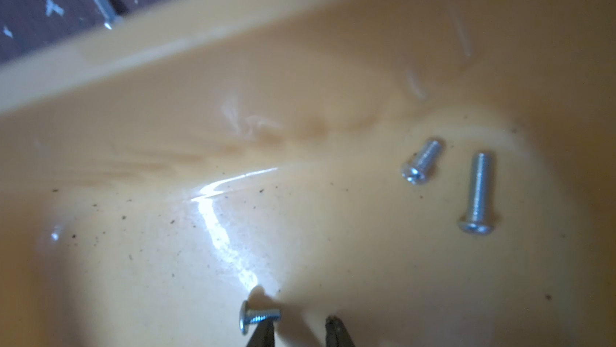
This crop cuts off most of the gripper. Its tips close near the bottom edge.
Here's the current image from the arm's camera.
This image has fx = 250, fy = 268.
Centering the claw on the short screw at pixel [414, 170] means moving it 3.9 centimetres right and 5.9 centimetres up.
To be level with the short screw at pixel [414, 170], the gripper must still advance 1.5 centimetres.
